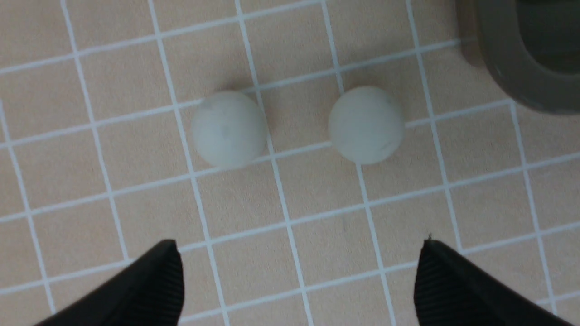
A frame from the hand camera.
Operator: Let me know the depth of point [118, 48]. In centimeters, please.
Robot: 22.5 cm
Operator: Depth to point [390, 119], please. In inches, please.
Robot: 7.7 in
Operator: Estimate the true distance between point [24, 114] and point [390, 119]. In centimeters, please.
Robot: 19.5 cm
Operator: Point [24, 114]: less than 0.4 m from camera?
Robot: yes
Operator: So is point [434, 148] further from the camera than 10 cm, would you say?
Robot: yes
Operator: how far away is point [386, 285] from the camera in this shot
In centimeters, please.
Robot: 23.4 cm
